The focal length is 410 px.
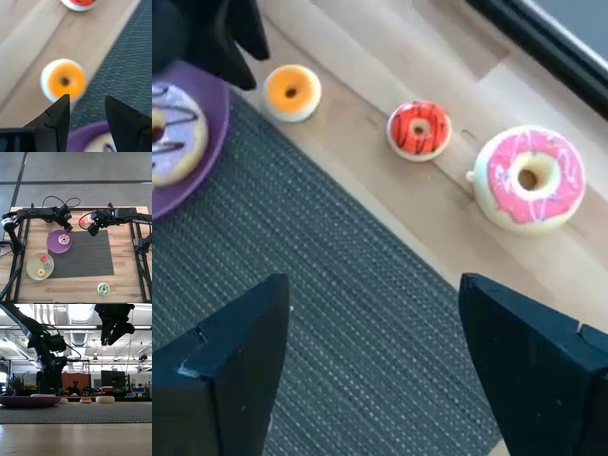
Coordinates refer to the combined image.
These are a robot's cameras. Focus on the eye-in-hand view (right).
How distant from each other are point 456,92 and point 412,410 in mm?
259

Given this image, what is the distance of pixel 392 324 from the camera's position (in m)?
0.321

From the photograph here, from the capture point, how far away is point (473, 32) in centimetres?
37.2

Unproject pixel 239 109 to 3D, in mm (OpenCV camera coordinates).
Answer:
(-123, -103, 348)

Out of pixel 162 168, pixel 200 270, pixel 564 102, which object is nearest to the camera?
pixel 162 168

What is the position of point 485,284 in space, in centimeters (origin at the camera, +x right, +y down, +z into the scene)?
(2.5, 1.3, 10.0)

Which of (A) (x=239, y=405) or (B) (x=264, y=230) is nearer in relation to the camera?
(A) (x=239, y=405)

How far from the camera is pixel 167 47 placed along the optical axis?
189 mm

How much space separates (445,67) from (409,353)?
0.242 metres

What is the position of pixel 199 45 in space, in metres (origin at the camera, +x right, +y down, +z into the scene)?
(-0.109, -0.110, 0.239)

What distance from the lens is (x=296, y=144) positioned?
0.345m

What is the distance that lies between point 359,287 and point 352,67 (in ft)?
0.627

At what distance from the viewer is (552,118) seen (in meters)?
0.359

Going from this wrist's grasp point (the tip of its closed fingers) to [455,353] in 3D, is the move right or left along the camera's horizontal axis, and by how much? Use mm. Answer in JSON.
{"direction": "right", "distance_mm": 56}

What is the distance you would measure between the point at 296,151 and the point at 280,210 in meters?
0.053

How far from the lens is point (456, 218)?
34.0 centimetres

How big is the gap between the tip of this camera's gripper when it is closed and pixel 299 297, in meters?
0.224

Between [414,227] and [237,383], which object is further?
[414,227]

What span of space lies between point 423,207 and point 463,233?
38 millimetres

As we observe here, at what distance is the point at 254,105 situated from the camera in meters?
0.350

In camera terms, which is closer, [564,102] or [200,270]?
[200,270]

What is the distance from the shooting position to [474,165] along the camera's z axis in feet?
1.144

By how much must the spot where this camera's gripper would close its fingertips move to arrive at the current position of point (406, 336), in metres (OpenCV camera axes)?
(0.018, 0.065, 0.210)

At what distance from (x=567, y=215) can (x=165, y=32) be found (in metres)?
0.286

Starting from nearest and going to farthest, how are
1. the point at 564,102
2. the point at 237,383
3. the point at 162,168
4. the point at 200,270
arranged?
the point at 237,383
the point at 162,168
the point at 200,270
the point at 564,102

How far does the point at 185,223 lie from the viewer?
0.328 meters

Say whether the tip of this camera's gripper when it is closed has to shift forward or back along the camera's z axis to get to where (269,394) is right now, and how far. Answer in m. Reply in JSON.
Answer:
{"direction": "back", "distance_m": 0.025}
